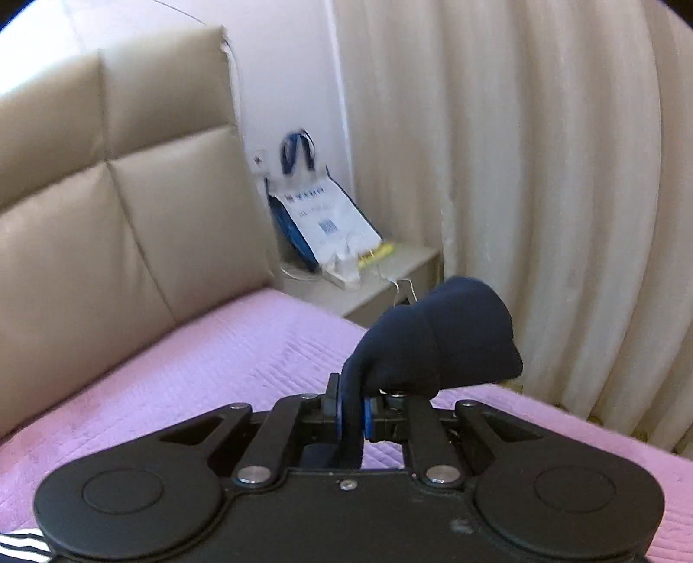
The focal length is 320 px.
[request] Which of point (x=257, y=33) and point (x=513, y=435) is the camera farther from?
[reply] Point (x=257, y=33)
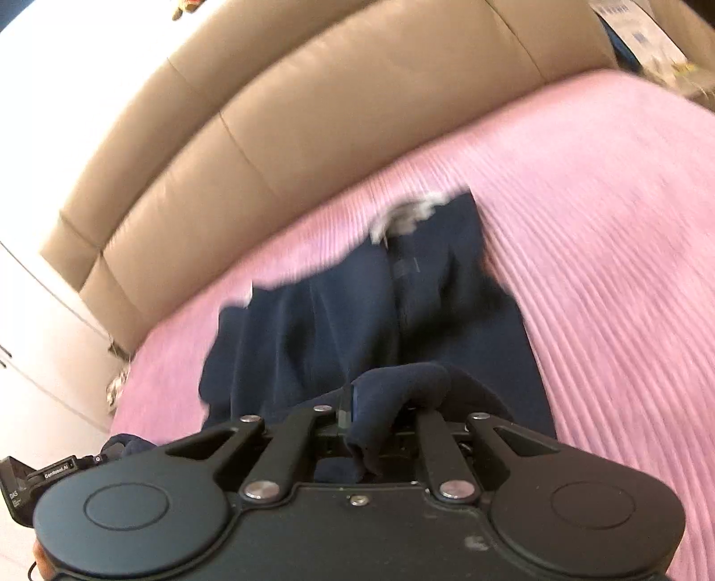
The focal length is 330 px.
[request] Which of point (x=331, y=299) and point (x=553, y=64) is the camera farther from?
[reply] Point (x=553, y=64)
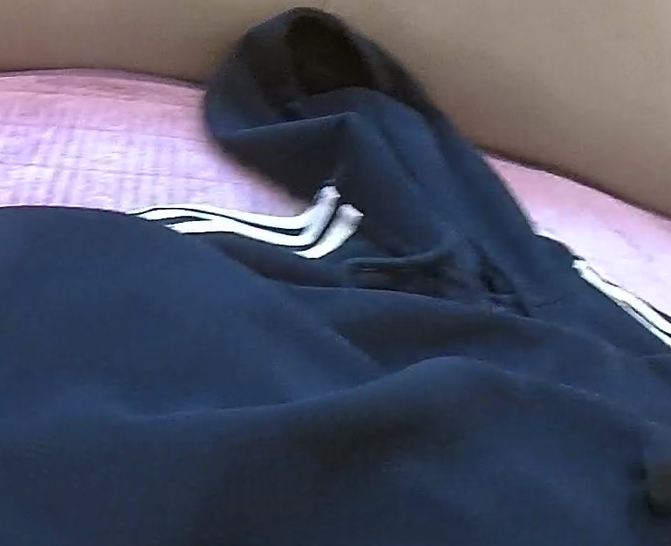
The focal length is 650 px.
[request] Which of point (x=620, y=76) and point (x=415, y=181) is the camera farther from?
[reply] Point (x=620, y=76)
